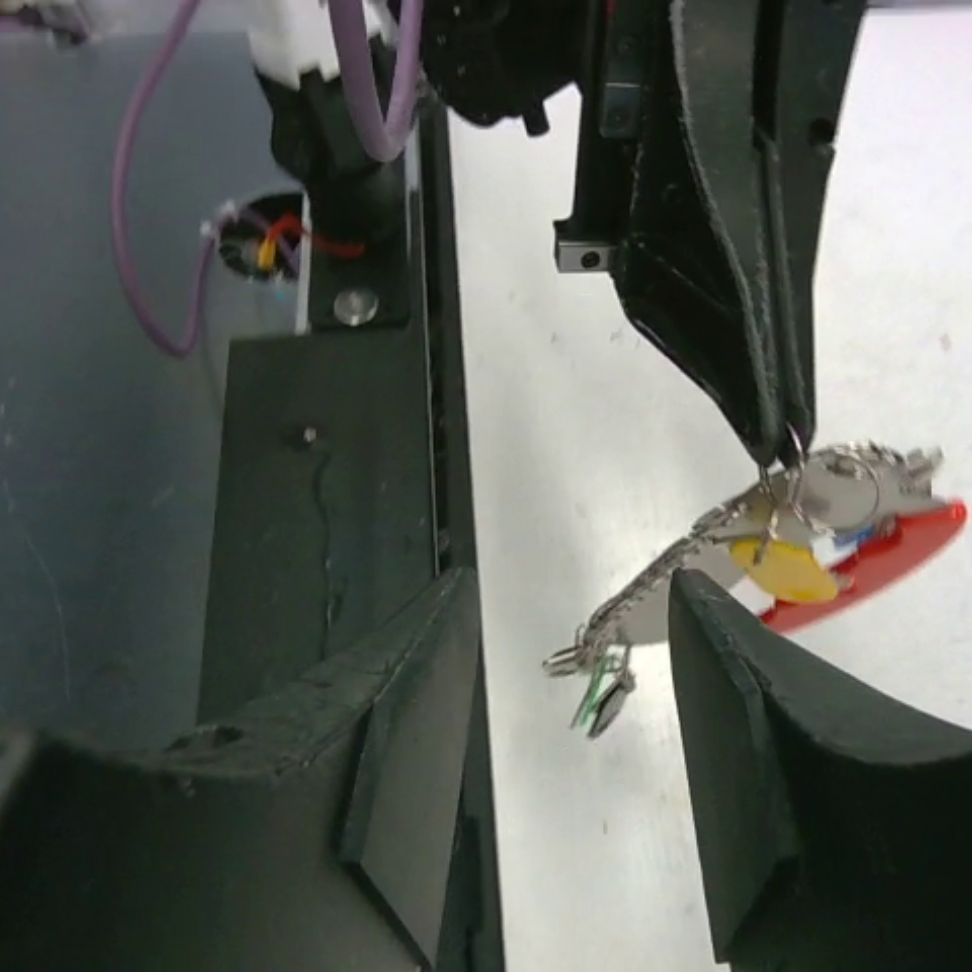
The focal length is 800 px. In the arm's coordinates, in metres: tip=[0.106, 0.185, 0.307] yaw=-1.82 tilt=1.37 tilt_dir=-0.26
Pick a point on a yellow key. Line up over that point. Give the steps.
Yellow key: pixel (786, 572)
Spot straight below the gripper: (557, 799)
Error right in the image ≈ 0.059 m
Error up in the image ≈ 0.025 m
Image right, in the arm's axes = (cos(yaw), sin(yaw)) = (cos(-1.82), sin(-1.82)) = (-0.247, -0.969)
Image up, in the arm's axes = (-sin(yaw), cos(yaw)) = (0.969, -0.247)
Move = error right × image right + error up × image up = 0.059 × (-0.247, -0.969) + 0.025 × (0.969, -0.247) = (0.010, -0.063) m
New position = tip + move = (0.106, 0.185) + (0.010, -0.063) = (0.116, 0.122) m
Distance to move = √(0.010² + (-0.063)²) = 0.064 m
Already lined up (within 0.02 m)? 0.064 ≥ 0.02, so no
